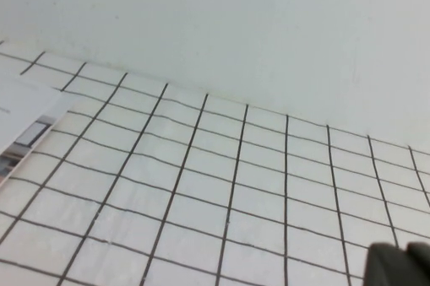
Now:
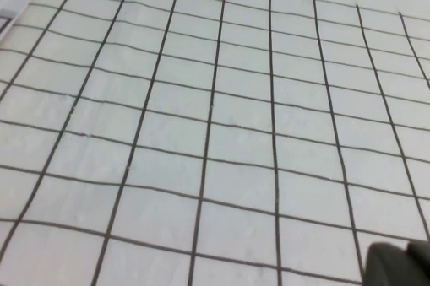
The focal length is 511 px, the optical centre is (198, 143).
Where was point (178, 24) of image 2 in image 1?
[201, 140]
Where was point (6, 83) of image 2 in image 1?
[38, 186]
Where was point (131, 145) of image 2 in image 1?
[148, 256]
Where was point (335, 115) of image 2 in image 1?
[346, 243]
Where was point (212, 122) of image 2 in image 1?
[227, 239]
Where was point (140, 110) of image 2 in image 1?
[160, 221]
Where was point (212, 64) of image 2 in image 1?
[230, 181]
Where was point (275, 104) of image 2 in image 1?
[288, 226]
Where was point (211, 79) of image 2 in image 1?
[228, 196]
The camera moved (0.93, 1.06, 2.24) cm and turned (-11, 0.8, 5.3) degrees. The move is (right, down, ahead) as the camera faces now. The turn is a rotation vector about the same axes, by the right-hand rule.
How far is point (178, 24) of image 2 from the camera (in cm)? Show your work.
In image 1: (201, 140)
Lens distortion: small
Without the rotation = (201, 140) rotated by (11, -0.8, -5.3) degrees = (189, 41)
Disparity in y = 41 − 24 = 17 px
Pixels from centre = 41 − 143 = -102 px
Depth = (focal length × move down − pixels from centre × move ahead) ÷ disparity = (511 × 1.06 − (-102) × 2.24) ÷ 17 = (541.66 − (-228.48)) ÷ 17 = 770.14 ÷ 17 = 45.3 cm
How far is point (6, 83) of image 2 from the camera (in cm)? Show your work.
In image 1: (38, 186)
Lens distortion: small
Without the rotation = (38, 186) rotated by (11, -0.8, -5.3) degrees = (30, 103)
Disparity in x = 30 − 6 = 24 px
Pixels from centre = 30 − 198 = -168 px
Depth = (focal length × move right − pixels from centre × move ahead) ÷ disparity = (511 × 0.93 − (-168) × 2.24) ÷ 24 = (475.23 − (-376.32)) ÷ 24 = 851.55 ÷ 24 = 35.5 cm
